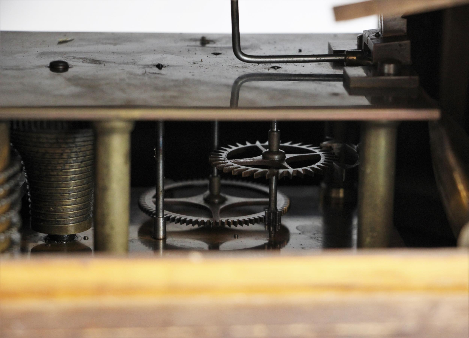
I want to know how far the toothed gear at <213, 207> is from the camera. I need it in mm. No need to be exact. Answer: About 295 millimeters
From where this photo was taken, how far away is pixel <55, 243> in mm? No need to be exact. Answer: About 270 millimeters
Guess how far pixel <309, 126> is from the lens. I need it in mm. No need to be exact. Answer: About 348 millimeters
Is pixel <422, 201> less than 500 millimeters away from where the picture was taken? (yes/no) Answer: Yes
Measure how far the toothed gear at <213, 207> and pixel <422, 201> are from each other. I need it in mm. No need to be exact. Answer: About 63 millimeters
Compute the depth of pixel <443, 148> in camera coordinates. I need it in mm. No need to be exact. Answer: About 224 millimeters
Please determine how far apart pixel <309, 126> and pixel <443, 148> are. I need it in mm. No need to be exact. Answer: About 126 millimeters
